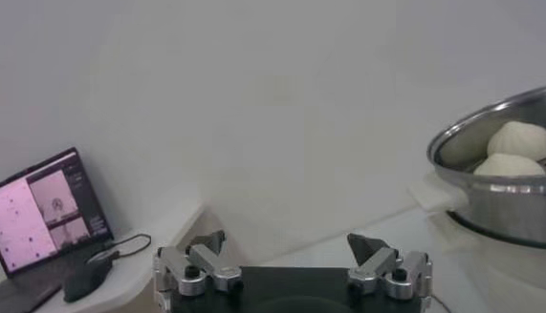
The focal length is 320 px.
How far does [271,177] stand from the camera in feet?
2.471

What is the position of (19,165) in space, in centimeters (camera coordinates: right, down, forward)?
(-67.8, 2.4, 83.6)

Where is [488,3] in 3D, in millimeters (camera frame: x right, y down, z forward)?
(419, -298, 606)

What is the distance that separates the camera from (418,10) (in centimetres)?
62.9

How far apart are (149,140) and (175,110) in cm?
10.4

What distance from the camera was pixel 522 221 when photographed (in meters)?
0.290

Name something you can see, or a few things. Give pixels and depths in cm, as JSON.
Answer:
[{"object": "laptop", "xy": [33, 218], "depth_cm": 82.6}, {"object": "steamer", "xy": [531, 194], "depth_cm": 27.3}]

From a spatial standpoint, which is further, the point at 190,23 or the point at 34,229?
the point at 34,229

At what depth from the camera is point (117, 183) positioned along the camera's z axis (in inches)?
31.93

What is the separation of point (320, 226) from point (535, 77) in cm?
54.5

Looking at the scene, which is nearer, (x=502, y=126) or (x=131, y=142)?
(x=502, y=126)

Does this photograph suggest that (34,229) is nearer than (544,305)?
No

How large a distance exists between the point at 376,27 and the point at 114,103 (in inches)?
24.53

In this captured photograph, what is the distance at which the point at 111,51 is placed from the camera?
28.82 inches

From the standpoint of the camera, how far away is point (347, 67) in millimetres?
674

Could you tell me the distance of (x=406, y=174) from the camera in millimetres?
712

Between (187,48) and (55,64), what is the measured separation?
0.336m

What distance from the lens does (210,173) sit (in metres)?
0.771
